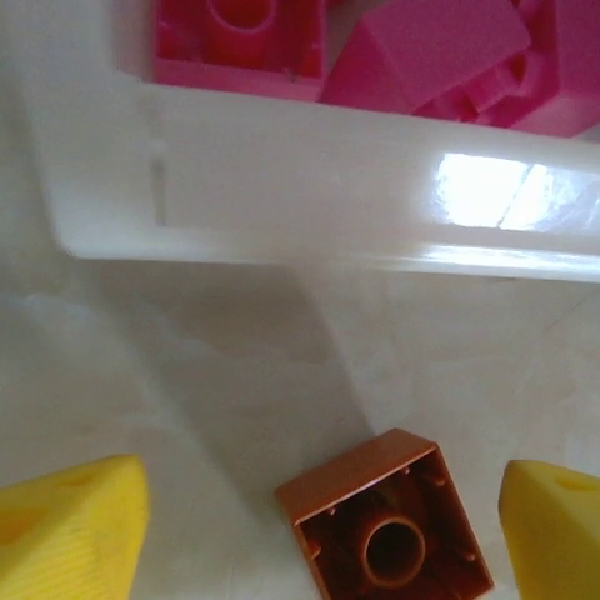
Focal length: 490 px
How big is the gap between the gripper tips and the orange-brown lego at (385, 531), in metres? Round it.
0.02 metres
